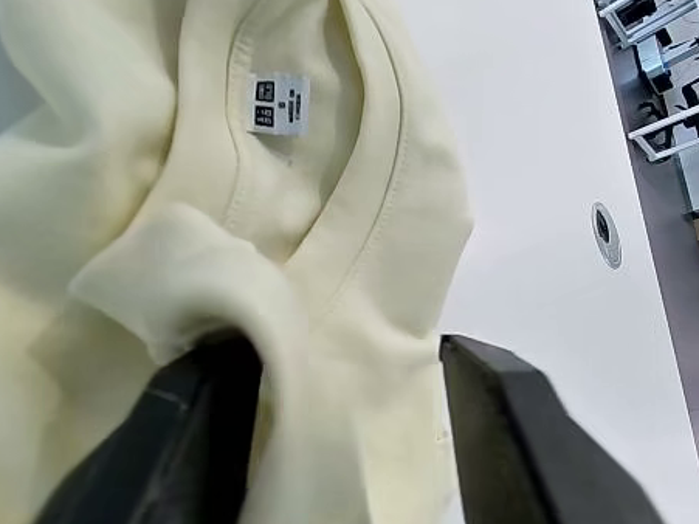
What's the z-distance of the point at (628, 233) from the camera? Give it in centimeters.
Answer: 44.7
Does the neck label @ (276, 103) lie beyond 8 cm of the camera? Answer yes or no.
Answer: Yes.
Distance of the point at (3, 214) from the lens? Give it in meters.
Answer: 0.085
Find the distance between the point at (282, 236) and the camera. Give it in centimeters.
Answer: 13.1
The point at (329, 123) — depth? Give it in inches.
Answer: 5.7
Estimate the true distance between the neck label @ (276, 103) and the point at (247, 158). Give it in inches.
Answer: 0.8
